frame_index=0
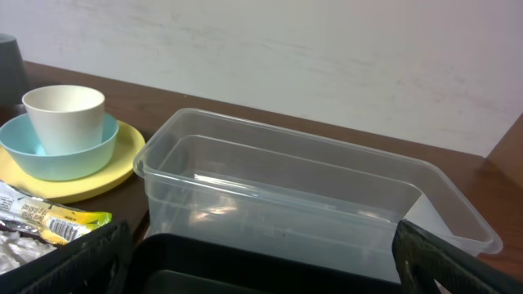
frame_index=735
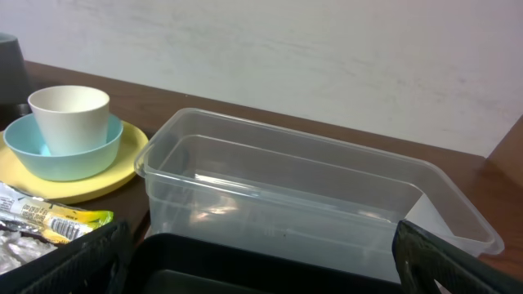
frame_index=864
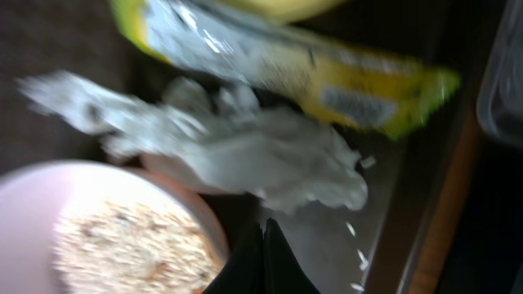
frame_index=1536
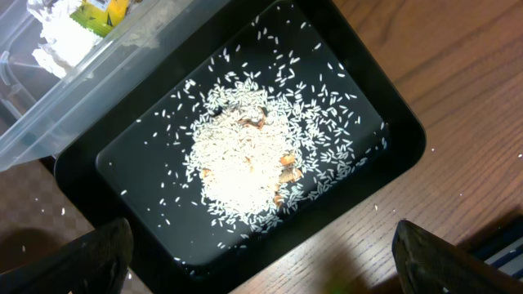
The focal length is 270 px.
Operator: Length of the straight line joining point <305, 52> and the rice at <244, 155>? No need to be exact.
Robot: Straight-line distance, point <305, 52> to the rice at <244, 155>: 4 inches.
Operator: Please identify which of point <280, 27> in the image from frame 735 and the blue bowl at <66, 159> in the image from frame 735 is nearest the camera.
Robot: Looking at point <280, 27> in the image from frame 735 and the blue bowl at <66, 159> in the image from frame 735, the camera sits closer to the blue bowl at <66, 159> in the image from frame 735.
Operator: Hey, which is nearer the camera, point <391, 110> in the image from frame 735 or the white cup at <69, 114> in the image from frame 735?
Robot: Between point <391, 110> in the image from frame 735 and the white cup at <69, 114> in the image from frame 735, the one closer to the camera is the white cup at <69, 114> in the image from frame 735.
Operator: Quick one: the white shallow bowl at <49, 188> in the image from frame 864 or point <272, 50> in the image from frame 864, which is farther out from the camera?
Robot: Between point <272, 50> in the image from frame 864 and the white shallow bowl at <49, 188> in the image from frame 864, the object deeper in the scene is the white shallow bowl at <49, 188> in the image from frame 864.
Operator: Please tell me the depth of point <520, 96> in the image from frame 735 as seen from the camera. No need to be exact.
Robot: Point <520, 96> in the image from frame 735 is at a depth of 21 inches.
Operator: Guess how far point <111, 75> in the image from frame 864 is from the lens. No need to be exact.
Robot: By my estimate, point <111, 75> in the image from frame 864 is 6 inches from the camera.
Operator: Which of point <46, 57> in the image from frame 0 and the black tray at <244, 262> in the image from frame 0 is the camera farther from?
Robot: Between point <46, 57> in the image from frame 0 and the black tray at <244, 262> in the image from frame 0, the one lying at greater depth is point <46, 57> in the image from frame 0.
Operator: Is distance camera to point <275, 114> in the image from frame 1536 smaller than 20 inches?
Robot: yes
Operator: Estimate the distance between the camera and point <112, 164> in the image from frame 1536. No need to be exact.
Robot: Point <112, 164> in the image from frame 1536 appears at a camera distance of 10 inches.
